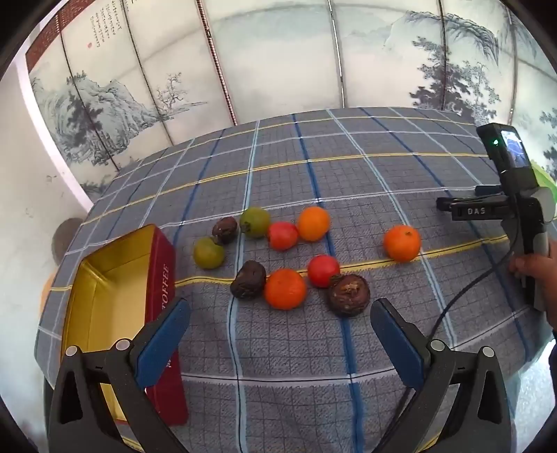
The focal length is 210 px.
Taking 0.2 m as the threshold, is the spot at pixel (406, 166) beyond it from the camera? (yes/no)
yes
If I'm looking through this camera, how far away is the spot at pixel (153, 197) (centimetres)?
approximately 44.4 cm
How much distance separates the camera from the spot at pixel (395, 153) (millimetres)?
approximately 349 mm
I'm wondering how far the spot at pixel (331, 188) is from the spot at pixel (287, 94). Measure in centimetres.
approximately 69.6 cm
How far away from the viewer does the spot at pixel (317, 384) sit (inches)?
approximately 5.6 in
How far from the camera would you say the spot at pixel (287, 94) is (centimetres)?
approximately 76.3 cm
